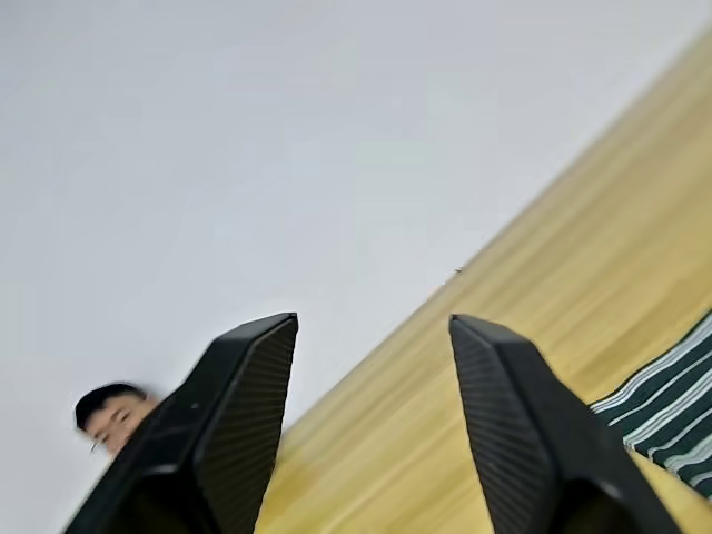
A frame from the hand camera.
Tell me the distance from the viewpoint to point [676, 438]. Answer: 21.6 centimetres
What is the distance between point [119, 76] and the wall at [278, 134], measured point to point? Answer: 34.8 centimetres
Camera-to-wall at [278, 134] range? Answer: 72.7 centimetres
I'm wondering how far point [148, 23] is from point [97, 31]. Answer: 11.2 centimetres
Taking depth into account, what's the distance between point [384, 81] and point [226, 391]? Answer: 79.2 centimetres
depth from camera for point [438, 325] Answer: 64.3 centimetres
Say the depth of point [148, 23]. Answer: 68.4 centimetres
